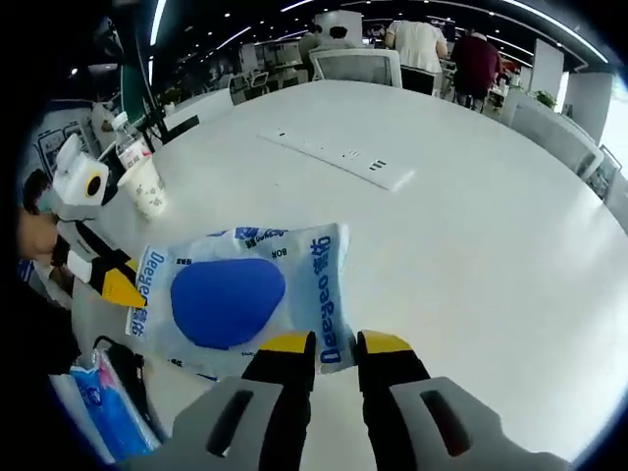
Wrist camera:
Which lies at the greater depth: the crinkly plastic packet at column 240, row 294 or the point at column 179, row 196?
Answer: The point at column 179, row 196
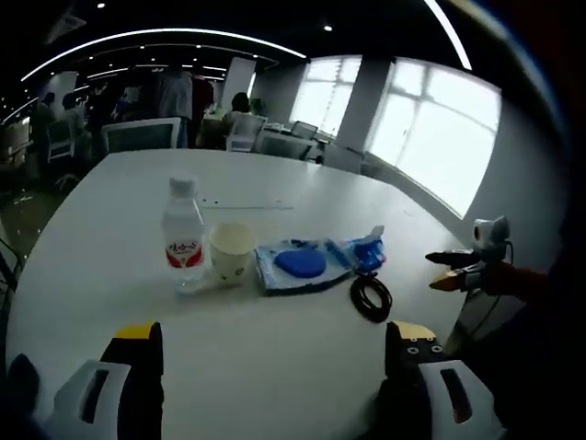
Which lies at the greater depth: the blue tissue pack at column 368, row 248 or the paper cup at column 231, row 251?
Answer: The blue tissue pack
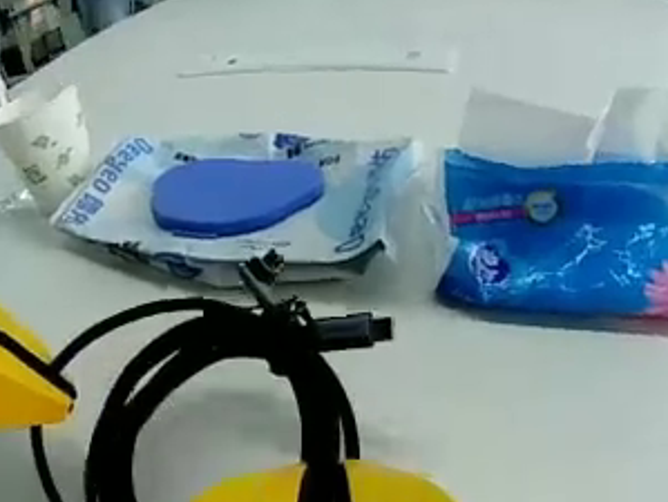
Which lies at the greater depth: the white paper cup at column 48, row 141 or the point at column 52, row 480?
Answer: The white paper cup at column 48, row 141
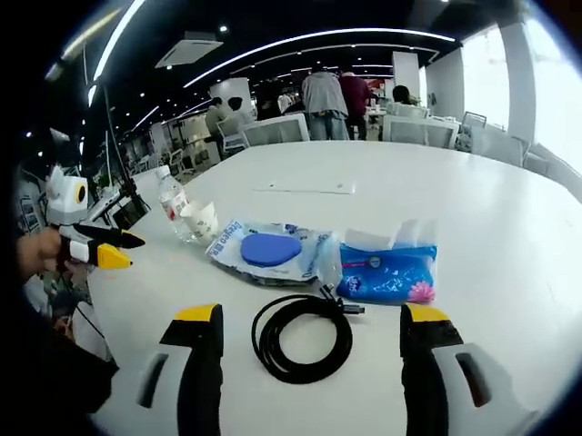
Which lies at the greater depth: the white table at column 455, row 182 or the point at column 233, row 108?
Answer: The point at column 233, row 108
